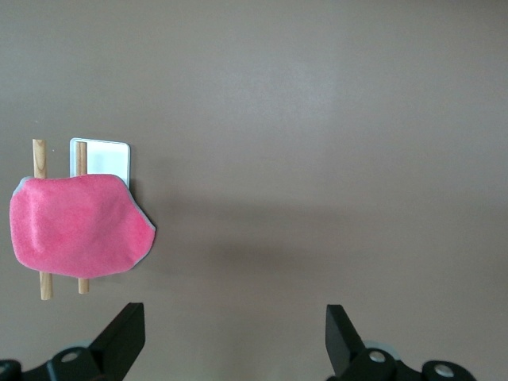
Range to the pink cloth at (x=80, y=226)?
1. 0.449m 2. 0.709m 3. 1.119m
1
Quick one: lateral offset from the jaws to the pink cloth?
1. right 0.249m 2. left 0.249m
2
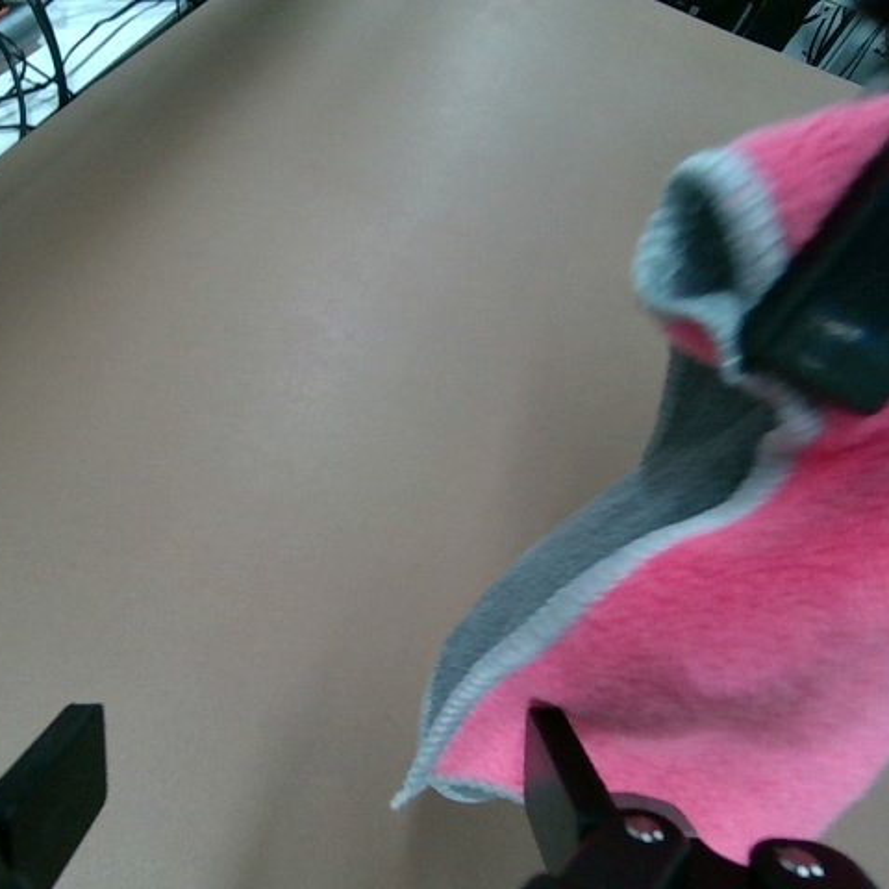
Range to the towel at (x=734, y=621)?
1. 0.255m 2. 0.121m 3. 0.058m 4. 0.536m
2
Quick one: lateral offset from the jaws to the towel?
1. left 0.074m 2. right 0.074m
2
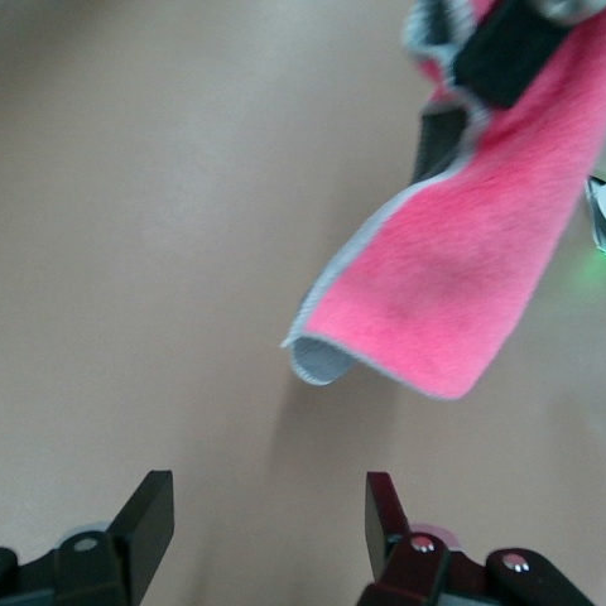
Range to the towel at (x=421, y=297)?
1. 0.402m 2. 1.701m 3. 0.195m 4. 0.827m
3
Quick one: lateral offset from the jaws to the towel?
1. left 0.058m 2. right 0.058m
2
